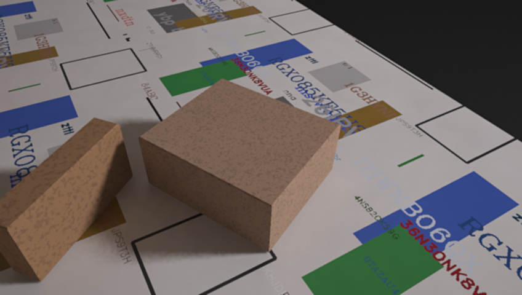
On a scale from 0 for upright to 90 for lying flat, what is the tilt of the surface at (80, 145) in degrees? 90
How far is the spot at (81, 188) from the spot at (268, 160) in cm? 10.8
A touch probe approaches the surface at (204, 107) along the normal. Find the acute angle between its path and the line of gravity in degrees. 0
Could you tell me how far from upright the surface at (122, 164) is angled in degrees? 0
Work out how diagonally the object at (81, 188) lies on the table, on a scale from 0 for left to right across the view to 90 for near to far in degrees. 69
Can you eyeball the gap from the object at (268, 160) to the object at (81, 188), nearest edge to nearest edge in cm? 1.4
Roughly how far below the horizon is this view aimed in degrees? 42
